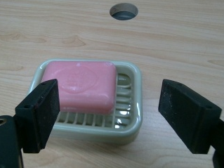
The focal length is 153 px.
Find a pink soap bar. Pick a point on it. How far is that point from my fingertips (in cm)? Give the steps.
Where the fingertips would meet: at (108, 92), depth ≈ 11.2 cm
Pink soap bar: at (78, 86), depth ≈ 15.0 cm
Ahead = object depth - fingertip depth = 15.0 - 11.2 = 3.8 cm
Right of the fingertips ≈ -2.7 cm
Down from the fingertips ≈ -0.4 cm
Straight-line distance = sqrt(ahead^2 + right^2 + down^2) = sqrt(3.8^2 + (-2.7)^2 + (-0.4)^2) = 4.7 cm
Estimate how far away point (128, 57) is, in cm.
21.8
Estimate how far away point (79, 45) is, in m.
0.238
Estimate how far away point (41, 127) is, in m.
0.072
